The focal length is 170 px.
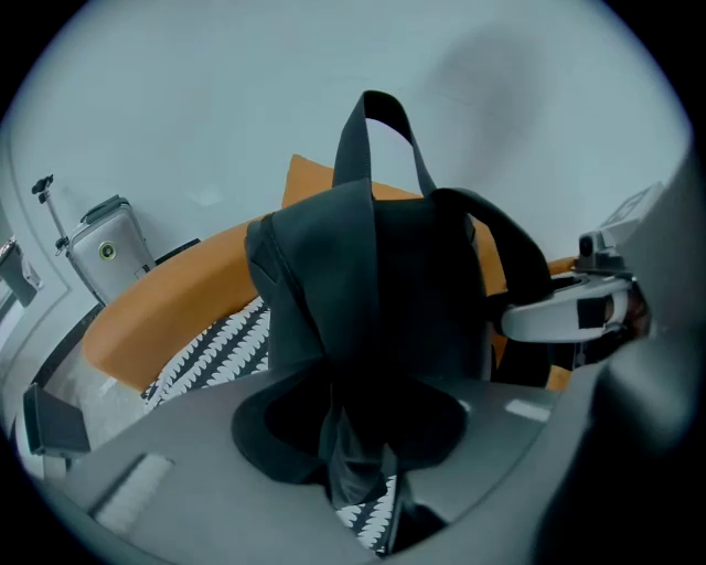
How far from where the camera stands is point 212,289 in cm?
29.4

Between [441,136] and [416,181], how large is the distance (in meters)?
0.128

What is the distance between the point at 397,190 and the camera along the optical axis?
0.312 m

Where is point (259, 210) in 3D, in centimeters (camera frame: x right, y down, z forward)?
(-40.7, -31.3, 65.0)

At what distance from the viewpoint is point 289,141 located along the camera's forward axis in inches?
16.97

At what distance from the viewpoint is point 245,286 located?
380 mm

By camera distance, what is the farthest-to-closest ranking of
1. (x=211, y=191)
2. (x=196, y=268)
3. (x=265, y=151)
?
1. (x=211, y=191)
2. (x=265, y=151)
3. (x=196, y=268)

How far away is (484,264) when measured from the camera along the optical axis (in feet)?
0.831

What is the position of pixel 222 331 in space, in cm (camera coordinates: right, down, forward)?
(-31.2, 12.3, 33.3)

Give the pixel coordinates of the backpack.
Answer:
(375,297)

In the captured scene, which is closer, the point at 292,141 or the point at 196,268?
the point at 196,268

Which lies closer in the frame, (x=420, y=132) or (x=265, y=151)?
(x=420, y=132)

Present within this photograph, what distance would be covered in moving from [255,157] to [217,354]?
68.5cm

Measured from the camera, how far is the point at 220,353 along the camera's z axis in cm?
29.7

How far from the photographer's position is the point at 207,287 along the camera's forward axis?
281 millimetres

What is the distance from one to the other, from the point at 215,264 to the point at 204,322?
0.481 feet

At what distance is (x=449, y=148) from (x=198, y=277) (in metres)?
0.610

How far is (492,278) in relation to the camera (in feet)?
0.823
